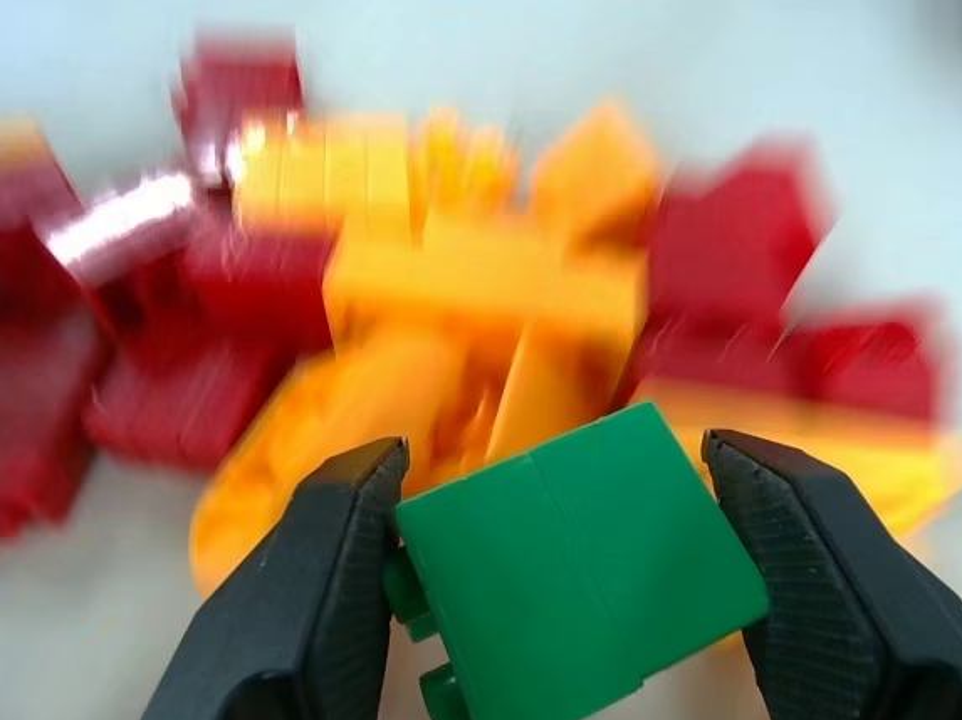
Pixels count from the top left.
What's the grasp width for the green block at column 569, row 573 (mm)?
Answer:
37 millimetres
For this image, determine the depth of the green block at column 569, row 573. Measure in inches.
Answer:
3.1 inches
